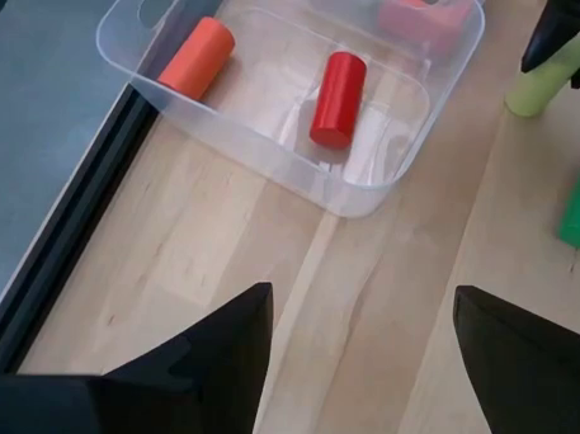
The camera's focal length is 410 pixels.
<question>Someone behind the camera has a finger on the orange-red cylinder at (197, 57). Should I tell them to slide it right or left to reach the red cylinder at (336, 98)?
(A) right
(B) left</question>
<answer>A</answer>
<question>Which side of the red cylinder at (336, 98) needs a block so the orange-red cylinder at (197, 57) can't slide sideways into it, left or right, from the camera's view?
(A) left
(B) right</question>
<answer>A</answer>
